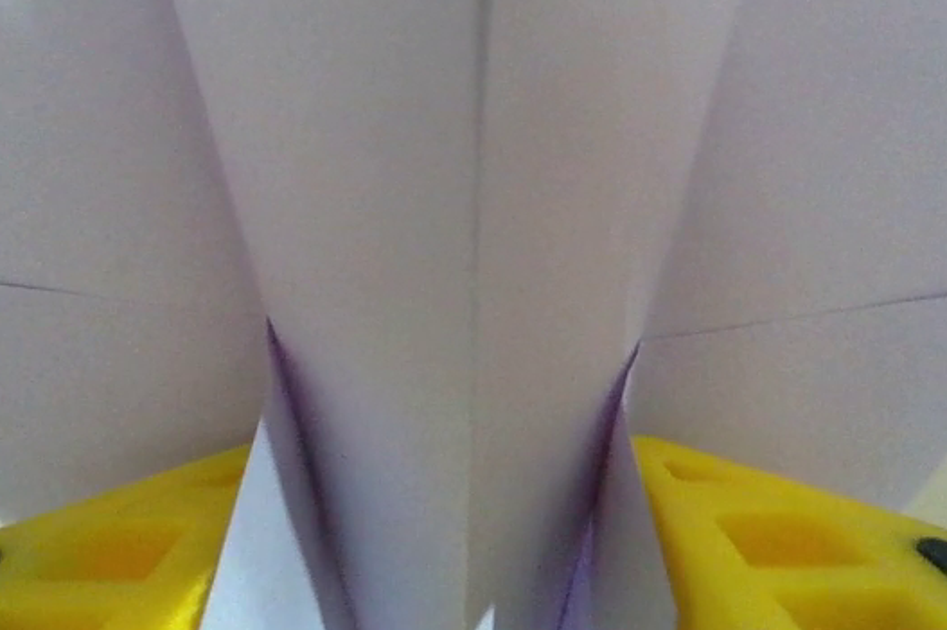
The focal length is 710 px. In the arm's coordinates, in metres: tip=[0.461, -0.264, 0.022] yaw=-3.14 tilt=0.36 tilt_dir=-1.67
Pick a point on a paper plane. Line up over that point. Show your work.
Paper plane: pixel (407, 139)
Where the gripper would land: (453, 473)
Error right in the picture ≈ -0.005 m
Error up in the picture ≈ 0.044 m
Picture right, in the arm's axes = (cos(yaw), sin(yaw)) = (cos(-3.14), sin(-3.14)) = (-1.000, -0.002)
Picture up, in the arm's axes = (-sin(yaw), cos(yaw)) = (0.002, -1.000)
Move = error right × picture right + error up × picture up = -0.005 × (-1.000, -0.002) + 0.044 × (0.002, -1.000) = (0.005, -0.044) m
Goal = tip + move = (0.461, -0.264) + (0.005, -0.044) = (0.466, -0.308) m
Distance to move = √(0.005² + (-0.044)²) = 0.044 m
Lined up before moving (within 0.02 m)? 0.044 ≥ 0.02, so no
